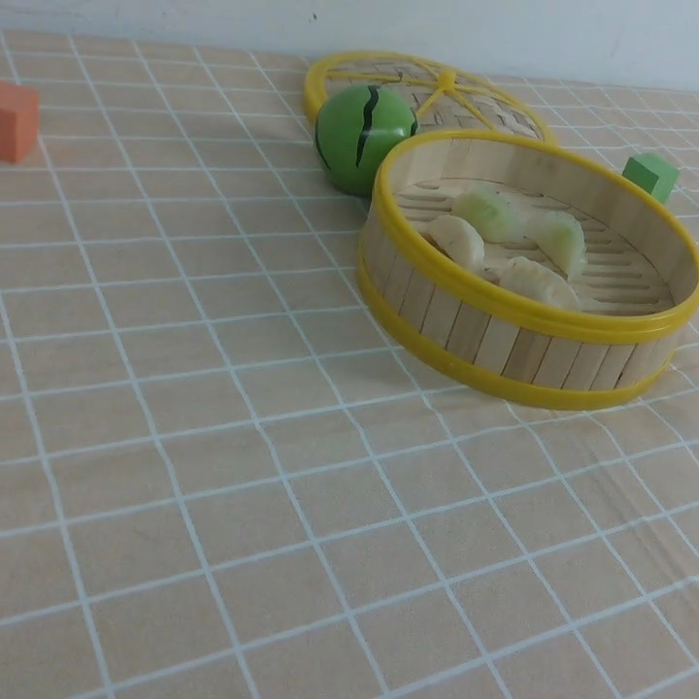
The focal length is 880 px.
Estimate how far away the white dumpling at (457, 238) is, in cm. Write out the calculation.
Physical size ≈ 4.4 cm
Edge pixels: (437, 218), (482, 263)
Size in the image = √((482 − 437)² + (263 − 218)²) = 64 px
Depth = focal length × physical size / size in the image = 880 × 4.4 / 64 = 60.5 cm
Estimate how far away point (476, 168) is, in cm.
63.9
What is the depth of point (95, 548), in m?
0.372
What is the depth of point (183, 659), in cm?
34.7
